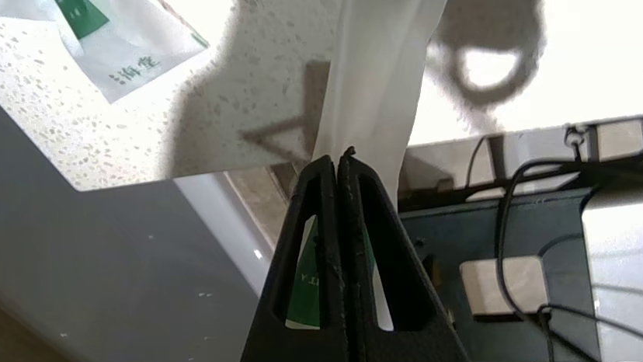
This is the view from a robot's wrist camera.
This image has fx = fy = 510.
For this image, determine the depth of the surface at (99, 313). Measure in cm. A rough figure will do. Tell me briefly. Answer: Depth: 122cm.
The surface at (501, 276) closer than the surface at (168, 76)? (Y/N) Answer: N.
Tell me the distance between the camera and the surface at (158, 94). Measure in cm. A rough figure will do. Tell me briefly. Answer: 27cm.
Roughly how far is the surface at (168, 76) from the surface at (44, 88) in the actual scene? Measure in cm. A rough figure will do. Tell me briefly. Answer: Estimated: 8cm.
